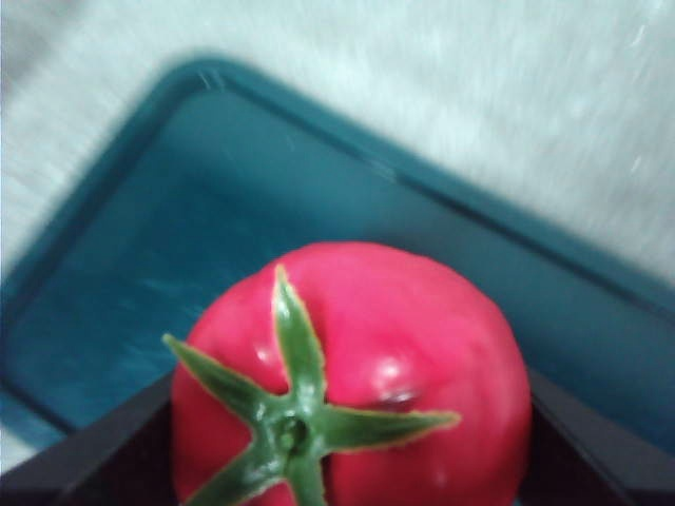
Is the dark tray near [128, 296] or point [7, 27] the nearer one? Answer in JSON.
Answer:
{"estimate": "dark tray near [128, 296]"}
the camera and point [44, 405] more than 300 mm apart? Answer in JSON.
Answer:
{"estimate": false}
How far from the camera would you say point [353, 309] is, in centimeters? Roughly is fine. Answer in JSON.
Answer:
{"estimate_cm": 8}
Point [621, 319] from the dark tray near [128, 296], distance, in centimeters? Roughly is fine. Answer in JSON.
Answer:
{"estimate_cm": 18}
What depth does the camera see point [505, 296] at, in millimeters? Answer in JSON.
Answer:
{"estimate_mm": 169}
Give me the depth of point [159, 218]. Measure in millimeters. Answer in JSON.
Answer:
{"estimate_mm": 181}
